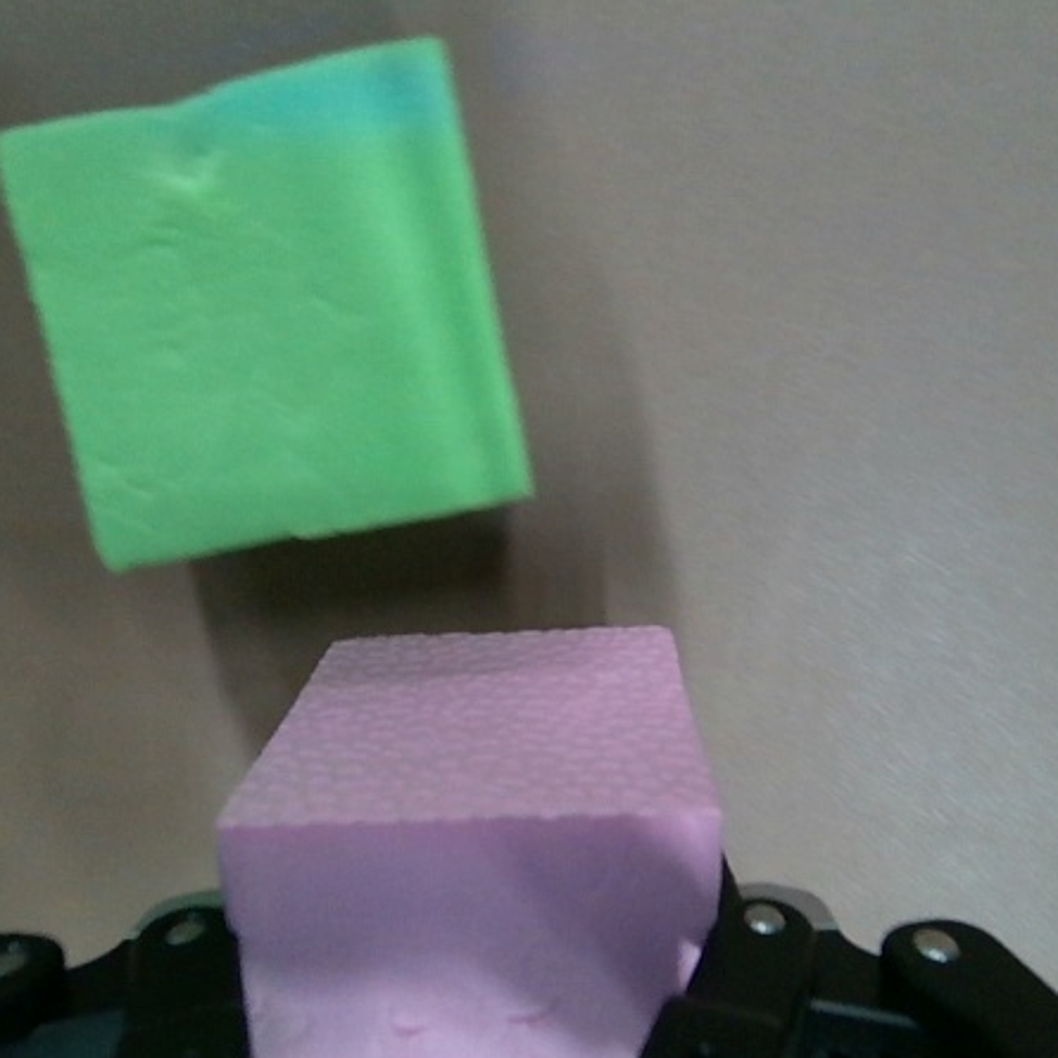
Q1. A speaker who always confuses left and right asks for 'the right one' of the pale lilac-pink block located at <469, 842> and the green block located at <257, 260> in this picture. Which do they actually want, the pale lilac-pink block located at <469, 842> or the green block located at <257, 260>?
A1. the green block

Q2. Would the NumPy slice img[:, img.shape[1] // 2:] include the green block located at <257, 260>?
A2. no

